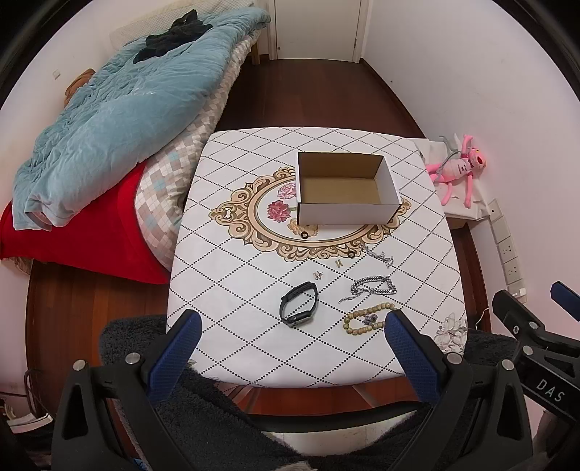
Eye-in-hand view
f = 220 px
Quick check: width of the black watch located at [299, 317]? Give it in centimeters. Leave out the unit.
6.7

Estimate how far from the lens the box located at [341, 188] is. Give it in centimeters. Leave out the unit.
42.9

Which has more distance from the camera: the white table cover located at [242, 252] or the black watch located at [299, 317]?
white table cover

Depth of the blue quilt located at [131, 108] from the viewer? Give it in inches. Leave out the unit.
13.6

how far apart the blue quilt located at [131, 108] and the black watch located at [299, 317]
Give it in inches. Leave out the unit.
22.7

